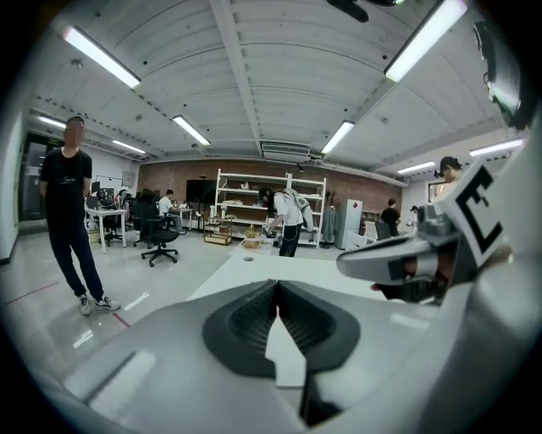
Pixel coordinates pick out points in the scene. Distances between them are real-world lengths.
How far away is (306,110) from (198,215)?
3704 mm

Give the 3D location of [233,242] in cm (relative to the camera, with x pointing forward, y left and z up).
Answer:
(322.4, 108.5, -68.1)

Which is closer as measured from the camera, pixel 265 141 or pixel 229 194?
pixel 265 141

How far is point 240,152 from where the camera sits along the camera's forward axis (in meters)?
3.751

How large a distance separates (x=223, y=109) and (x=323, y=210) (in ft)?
11.187

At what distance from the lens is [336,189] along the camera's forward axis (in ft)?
12.635

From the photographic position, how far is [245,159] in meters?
3.795

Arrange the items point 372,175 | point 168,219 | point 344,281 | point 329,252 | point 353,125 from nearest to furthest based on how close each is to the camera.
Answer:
point 344,281
point 353,125
point 168,219
point 329,252
point 372,175

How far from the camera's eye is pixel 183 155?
12.079ft

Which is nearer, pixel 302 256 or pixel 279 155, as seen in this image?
pixel 302 256

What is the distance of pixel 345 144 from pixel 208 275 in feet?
13.027

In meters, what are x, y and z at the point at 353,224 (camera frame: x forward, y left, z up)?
(3.321, -2.259, -0.233)

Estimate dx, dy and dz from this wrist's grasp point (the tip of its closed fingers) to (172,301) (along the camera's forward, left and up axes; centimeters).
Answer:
(83.6, 104.9, -81.5)

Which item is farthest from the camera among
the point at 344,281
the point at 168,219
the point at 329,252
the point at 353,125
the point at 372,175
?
the point at 372,175

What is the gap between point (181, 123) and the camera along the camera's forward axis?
1715 millimetres

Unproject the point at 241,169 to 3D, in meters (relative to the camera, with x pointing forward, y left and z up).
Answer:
(3.814, 1.034, 1.481)

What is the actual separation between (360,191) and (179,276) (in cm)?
514.4

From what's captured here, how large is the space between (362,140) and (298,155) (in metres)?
1.658

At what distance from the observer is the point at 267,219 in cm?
333.0

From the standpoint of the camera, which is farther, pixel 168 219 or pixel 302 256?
pixel 302 256

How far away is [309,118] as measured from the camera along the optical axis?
2.075 m

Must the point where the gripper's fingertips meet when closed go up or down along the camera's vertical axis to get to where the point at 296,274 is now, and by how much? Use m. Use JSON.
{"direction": "down", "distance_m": 0.203}

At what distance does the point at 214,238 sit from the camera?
9.668 feet

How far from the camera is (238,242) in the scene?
3.227 meters

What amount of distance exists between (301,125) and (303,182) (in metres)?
1.450

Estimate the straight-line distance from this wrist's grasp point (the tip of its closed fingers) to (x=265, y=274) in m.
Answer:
0.436

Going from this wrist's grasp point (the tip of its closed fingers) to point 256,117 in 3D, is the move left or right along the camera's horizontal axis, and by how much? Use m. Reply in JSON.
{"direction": "left", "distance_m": 0.377}
